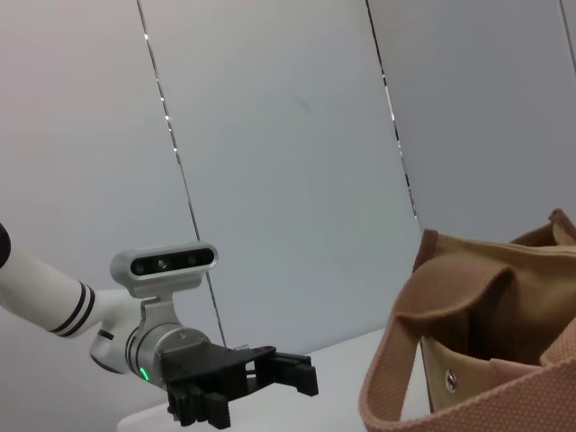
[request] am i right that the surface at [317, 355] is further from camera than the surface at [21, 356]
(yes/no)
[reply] Yes
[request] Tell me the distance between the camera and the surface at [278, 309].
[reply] 935 millimetres
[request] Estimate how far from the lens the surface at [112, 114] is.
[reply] 847 millimetres
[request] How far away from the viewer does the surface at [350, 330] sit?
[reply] 981 millimetres
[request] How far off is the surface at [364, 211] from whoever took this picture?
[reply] 991 millimetres
